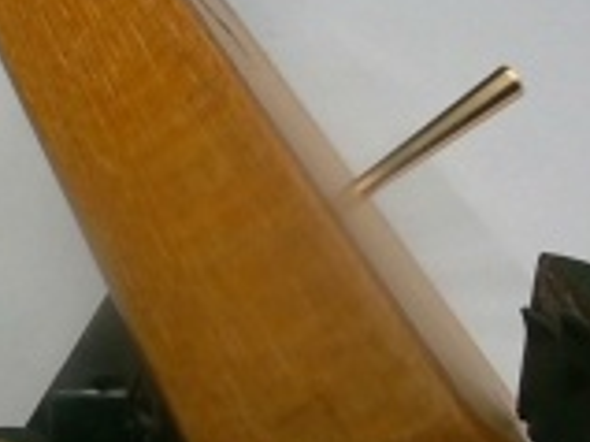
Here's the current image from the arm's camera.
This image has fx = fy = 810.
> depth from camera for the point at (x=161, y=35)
8.8 cm.
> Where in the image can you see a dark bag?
Not in the image.
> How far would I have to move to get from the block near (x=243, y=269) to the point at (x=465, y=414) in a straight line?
2.4 cm.
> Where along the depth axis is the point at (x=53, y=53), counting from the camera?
9.3 cm.
